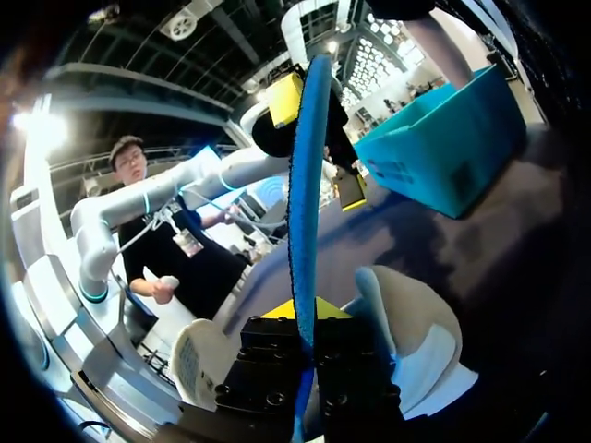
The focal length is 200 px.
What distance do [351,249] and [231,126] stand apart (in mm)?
7050

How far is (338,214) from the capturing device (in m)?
0.622

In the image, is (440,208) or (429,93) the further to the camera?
(429,93)

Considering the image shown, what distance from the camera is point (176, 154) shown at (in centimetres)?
501.8

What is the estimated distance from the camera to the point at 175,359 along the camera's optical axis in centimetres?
6.7

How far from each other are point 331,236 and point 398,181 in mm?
235

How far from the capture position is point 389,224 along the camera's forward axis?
345 mm

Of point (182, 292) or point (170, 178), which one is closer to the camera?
point (170, 178)

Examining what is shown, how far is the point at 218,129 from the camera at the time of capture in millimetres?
5688

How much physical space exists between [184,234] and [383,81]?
7484 mm

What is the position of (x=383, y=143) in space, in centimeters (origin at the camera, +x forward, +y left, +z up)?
(28.1, -12.3, 13.7)

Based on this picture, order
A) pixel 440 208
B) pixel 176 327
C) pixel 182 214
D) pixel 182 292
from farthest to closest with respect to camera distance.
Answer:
pixel 176 327
pixel 182 214
pixel 182 292
pixel 440 208

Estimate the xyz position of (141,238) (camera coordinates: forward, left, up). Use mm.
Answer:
(578, 683, -48)

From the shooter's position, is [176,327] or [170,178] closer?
[170,178]

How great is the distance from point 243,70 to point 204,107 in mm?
1653

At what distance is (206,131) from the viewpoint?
544.0 centimetres

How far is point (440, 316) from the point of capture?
6.6cm

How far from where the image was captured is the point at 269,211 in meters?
2.910

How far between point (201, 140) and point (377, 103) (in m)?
6.321

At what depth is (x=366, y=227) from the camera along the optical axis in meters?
0.409

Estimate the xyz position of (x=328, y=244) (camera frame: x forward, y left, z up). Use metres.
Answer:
(0.494, -0.050, -0.044)

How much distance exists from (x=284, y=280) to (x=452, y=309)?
0.429 metres

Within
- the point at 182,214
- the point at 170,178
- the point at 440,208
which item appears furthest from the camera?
the point at 182,214
